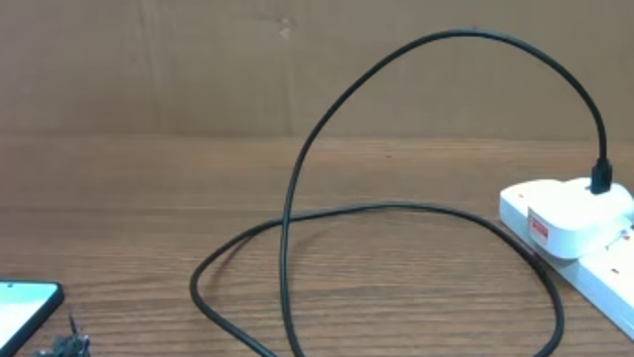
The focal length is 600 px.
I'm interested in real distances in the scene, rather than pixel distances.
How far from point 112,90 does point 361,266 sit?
393 millimetres

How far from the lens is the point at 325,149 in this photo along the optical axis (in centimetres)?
62.1

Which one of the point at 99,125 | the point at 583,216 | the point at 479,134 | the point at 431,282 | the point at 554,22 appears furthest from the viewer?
the point at 99,125

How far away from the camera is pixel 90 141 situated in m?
0.69

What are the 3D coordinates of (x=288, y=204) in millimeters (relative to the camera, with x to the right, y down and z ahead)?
(-19, 19, 459)

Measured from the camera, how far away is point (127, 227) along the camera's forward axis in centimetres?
51.5

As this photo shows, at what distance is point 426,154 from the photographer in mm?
587

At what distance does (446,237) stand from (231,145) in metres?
0.28

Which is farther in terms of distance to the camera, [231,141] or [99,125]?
[99,125]

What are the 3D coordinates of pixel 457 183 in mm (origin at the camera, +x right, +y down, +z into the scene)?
(127, 5, 526)

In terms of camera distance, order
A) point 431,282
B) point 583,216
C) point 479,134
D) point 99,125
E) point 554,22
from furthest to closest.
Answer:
point 99,125 > point 479,134 > point 554,22 > point 431,282 > point 583,216

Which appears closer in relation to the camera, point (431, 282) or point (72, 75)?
point (431, 282)

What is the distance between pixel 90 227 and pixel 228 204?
110 mm

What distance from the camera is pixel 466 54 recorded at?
1.906ft

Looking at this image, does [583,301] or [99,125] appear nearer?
[583,301]

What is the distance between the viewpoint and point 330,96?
2.075ft

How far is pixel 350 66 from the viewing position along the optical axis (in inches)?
24.18

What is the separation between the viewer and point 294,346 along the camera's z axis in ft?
1.20

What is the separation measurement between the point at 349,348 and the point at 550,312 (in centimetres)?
13.0

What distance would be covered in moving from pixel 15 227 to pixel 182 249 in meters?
0.15

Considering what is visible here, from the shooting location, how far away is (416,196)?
51.3cm

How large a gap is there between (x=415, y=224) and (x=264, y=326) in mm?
152

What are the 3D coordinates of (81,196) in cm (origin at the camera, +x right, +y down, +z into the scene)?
(-20.7, 1.6, 57.0)
